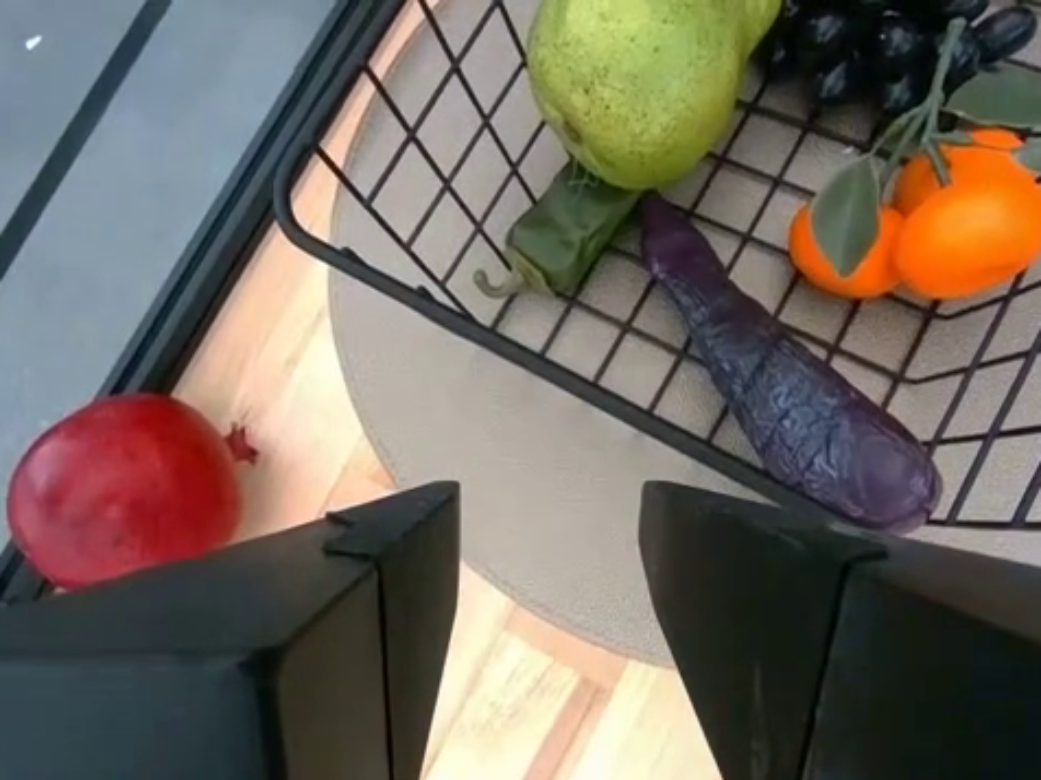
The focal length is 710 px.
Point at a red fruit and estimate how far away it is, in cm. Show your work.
Position in the image: (121, 490)
Edges: (7, 515), (252, 450)
Size in the image = sqrt((252 - 7)^2 + (515 - 450)^2) = 253 px
True size: about 9.7 cm
Distance from the camera = focal length * true size / size in the image = 710 * 9.7 / 253 = 27.2 cm
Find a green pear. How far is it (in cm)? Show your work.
Position in the image: (637, 62)
Edges: (534, 95), (735, 95)
Size in the image = 735 - 534 = 201 px
True size: about 7.0 cm
Distance from the camera = focal length * true size / size in the image = 710 * 7.0 / 201 = 24.7 cm
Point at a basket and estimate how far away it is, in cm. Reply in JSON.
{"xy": [1024, 372], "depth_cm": 21.7}
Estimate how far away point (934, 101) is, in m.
0.25
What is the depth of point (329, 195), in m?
0.36
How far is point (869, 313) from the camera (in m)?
0.29
